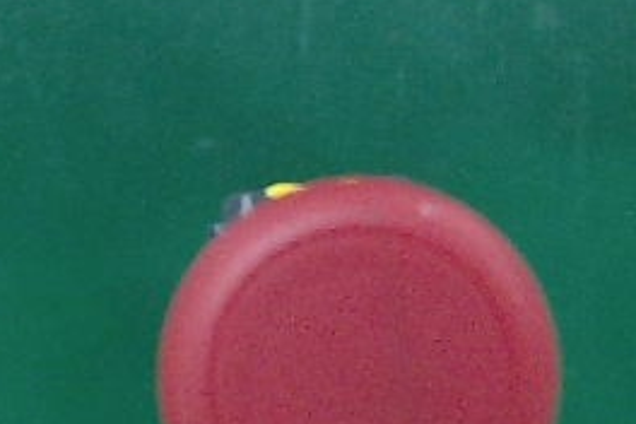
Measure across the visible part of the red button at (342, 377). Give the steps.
Physical size ≈ 5.8 cm
Opposite edges: (160, 377), (560, 377)
Apparent size = 560 − 160 = 400 px
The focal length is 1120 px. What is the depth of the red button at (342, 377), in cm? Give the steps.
Distance = focal length × physical size / apparent size = 1120 × 5.8 / 400 = 16.2 cm
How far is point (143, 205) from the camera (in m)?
0.175
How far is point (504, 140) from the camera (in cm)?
17.5
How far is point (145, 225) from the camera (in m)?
0.175
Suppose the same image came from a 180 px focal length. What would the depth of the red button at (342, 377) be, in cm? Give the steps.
Distance = focal length × physical size / apparent size = 180 × 5.8 / 400 = 2.6 cm
